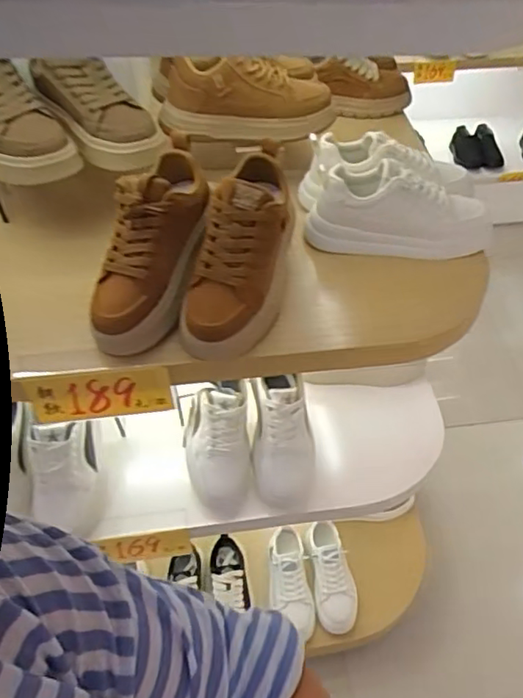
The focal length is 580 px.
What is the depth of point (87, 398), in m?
0.696
